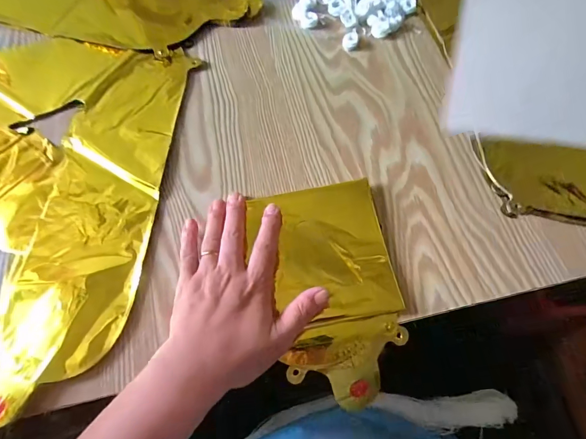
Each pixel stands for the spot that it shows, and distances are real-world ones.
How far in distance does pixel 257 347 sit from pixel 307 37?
36.2 centimetres

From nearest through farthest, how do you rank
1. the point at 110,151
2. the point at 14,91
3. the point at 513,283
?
the point at 513,283 → the point at 110,151 → the point at 14,91

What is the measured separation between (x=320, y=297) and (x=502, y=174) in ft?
0.74

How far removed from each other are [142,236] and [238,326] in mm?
131

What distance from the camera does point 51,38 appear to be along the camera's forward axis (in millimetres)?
421

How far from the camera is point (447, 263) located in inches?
12.43

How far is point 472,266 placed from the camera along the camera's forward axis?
317 millimetres

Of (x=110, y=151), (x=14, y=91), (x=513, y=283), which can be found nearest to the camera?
(x=513, y=283)

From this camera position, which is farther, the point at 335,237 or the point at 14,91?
the point at 14,91

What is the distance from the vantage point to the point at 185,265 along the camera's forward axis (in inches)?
11.60

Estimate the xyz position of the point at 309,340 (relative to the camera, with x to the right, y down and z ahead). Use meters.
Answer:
(0.014, 0.101, 0.293)

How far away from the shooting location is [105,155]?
1.150ft

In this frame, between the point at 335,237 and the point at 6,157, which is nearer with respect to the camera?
the point at 335,237

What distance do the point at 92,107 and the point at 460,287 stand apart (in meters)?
0.41

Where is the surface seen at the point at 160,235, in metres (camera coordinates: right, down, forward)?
(-0.123, 0.015, 0.324)

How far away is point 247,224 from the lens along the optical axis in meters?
0.33

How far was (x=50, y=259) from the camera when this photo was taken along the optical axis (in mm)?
312

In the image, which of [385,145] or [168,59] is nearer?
[385,145]

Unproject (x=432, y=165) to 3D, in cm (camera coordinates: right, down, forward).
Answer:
(14.1, -5.5, 35.6)

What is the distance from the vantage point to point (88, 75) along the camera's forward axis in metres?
0.40

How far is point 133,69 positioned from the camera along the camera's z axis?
0.40 metres

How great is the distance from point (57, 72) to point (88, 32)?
2.66 inches

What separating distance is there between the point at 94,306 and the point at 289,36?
0.36 m
